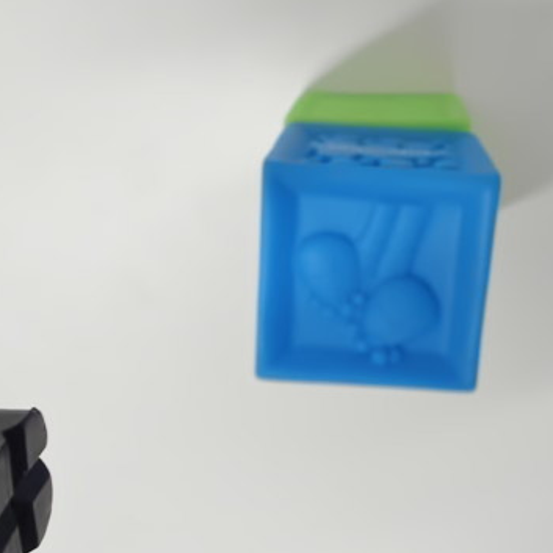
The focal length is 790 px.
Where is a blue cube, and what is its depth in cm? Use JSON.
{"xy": [378, 215], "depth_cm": 18.1}
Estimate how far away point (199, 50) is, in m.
0.272
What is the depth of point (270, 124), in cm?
27.9
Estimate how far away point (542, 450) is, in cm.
31.4
